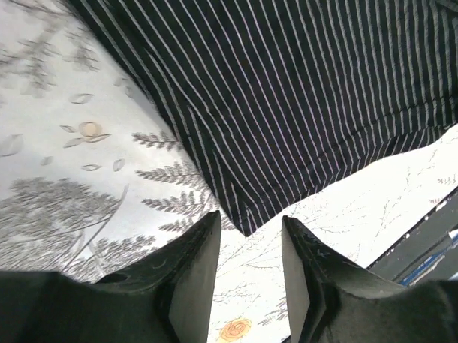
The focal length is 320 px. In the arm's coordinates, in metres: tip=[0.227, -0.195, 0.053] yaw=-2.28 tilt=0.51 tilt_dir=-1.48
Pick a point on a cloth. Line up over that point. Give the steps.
Cloth: at (301, 88)
Where the gripper would land: (224, 182)
Offset right in the image ≈ 0.043 m
Offset up in the image ≈ 0.050 m
Image right, in the arm's axes = (cos(yaw), sin(yaw)) = (cos(-2.28), sin(-2.28)) = (-0.651, -0.759)
Image up, in the arm's axes = (-sin(yaw), cos(yaw)) = (0.759, -0.651)
Move = offset right × image right + offset up × image up = 0.043 × (-0.651, -0.759) + 0.050 × (0.759, -0.651) = (0.010, -0.065) m
New position = tip + move = (0.227, -0.195) + (0.010, -0.065) = (0.237, -0.260) m
Length of the move = √(0.010² + (-0.065)²) = 0.066 m
Already lined up (within 0.02 m)? 0.066 ≥ 0.02, so no
